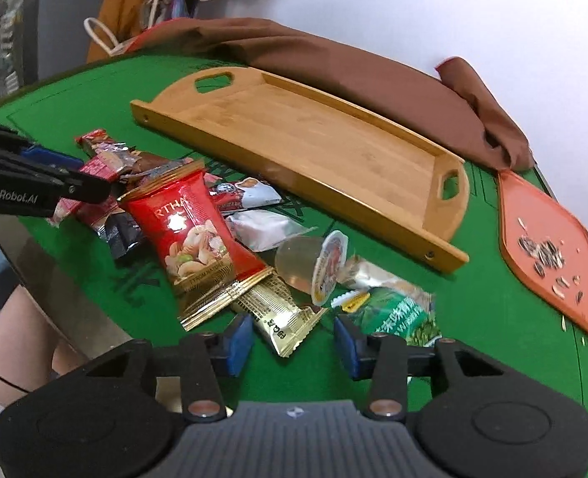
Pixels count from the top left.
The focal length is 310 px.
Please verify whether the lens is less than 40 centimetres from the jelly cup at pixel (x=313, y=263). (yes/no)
yes

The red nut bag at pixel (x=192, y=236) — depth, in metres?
about 0.169 metres

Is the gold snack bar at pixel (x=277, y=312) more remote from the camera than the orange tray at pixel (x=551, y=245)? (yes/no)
no

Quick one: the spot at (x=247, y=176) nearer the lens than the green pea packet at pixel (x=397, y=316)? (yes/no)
no

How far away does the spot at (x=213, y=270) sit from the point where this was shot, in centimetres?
about 17.2 centimetres

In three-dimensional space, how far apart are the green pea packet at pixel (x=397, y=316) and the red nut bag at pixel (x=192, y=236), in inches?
about 5.1 inches

